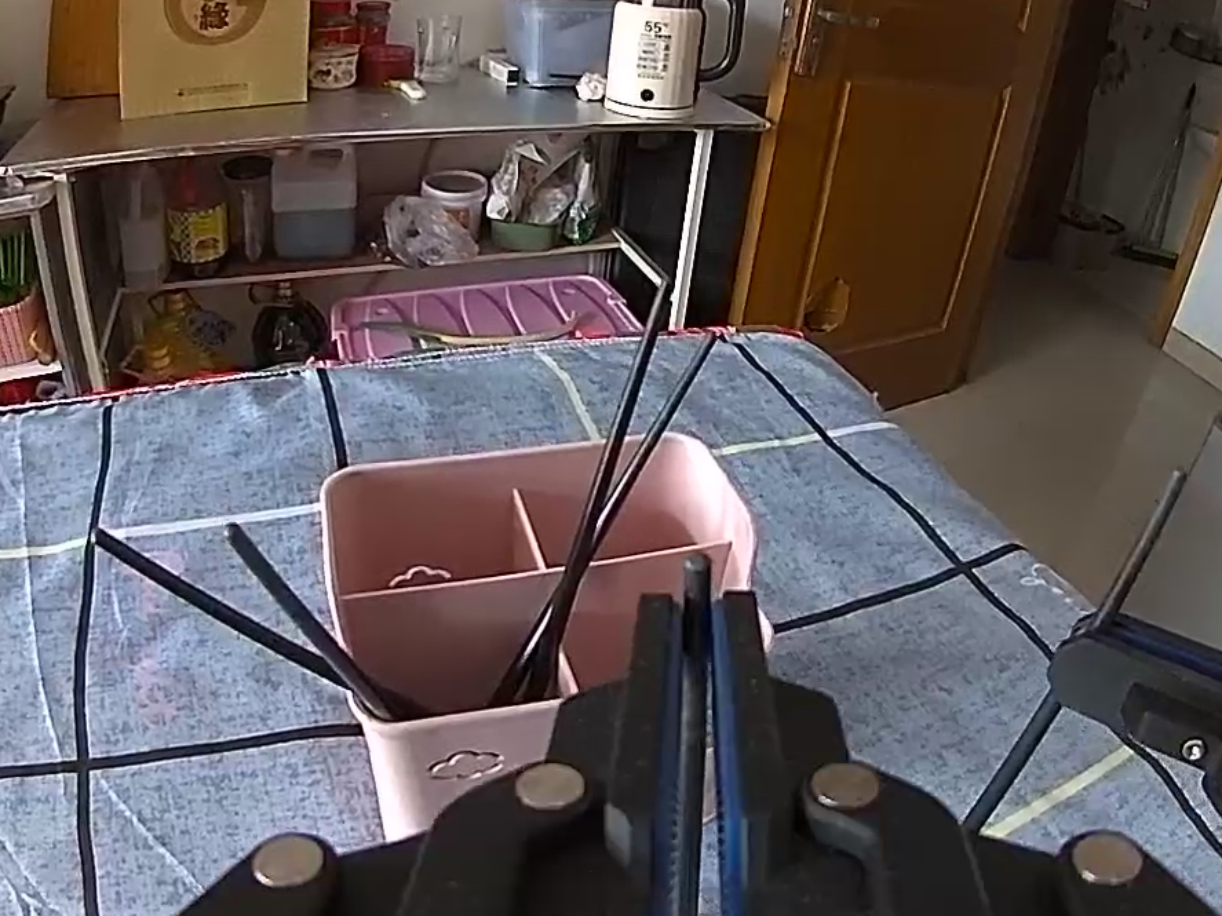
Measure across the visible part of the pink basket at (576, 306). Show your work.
Real span: about 54.2 cm
Edge pixels: (329, 331), (625, 303)
Apparent span = sqrt((625 - 329)^2 + (331 - 303)^2) = 297 px
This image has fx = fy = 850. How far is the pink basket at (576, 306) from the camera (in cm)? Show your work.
Depth = focal length * real span / apparent span = 850 * 54.2 / 297 = 155.1 cm
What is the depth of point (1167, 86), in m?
3.267
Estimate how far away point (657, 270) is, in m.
1.536
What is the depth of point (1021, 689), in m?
0.414
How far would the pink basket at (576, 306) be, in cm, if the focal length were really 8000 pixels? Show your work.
Depth = focal length * real span / apparent span = 8000 * 54.2 / 297 = 1459.9 cm
